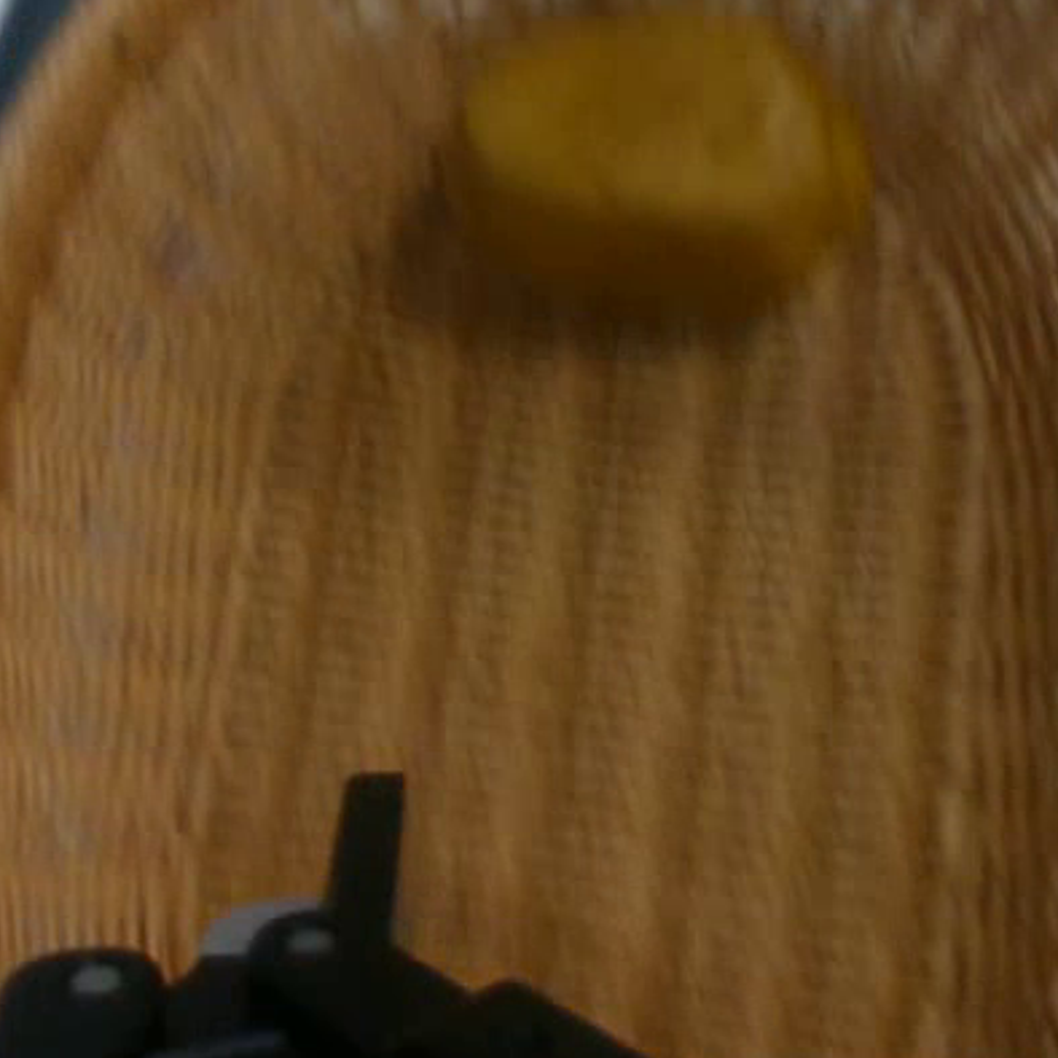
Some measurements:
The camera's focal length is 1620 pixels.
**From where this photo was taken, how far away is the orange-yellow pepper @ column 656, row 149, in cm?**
34.4

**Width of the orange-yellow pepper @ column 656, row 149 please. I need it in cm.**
8.7

